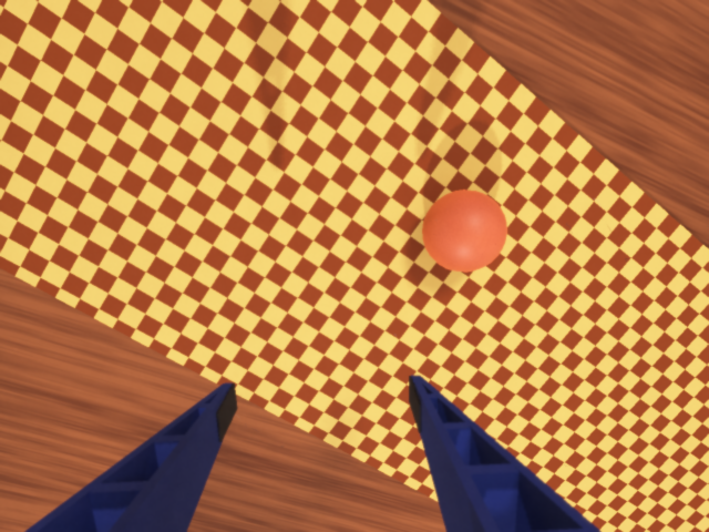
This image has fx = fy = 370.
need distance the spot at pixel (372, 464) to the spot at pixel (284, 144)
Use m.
0.213
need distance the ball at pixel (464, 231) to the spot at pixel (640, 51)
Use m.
0.149
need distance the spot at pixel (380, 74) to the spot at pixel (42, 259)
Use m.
0.207
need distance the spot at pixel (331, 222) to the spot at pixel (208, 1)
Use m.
0.122
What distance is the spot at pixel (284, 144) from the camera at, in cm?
19.7
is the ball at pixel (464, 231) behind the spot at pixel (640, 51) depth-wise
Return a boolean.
false
